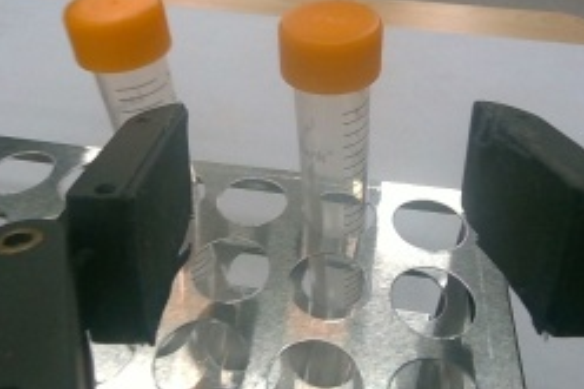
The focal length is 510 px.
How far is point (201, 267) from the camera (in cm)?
12.2
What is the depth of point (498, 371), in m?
0.102
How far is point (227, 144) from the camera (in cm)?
27.6
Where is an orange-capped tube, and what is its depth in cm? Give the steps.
Location: (114, 17)
Opposite edges: (83, 66), (170, 37)
Size in the image = √((170 - 83)² + (66 - 37)²) = 92 px
Real size ≈ 1.9 cm
Depth = focal length · real size / size in the image = 510 · 1.9 / 92 = 10.5 cm
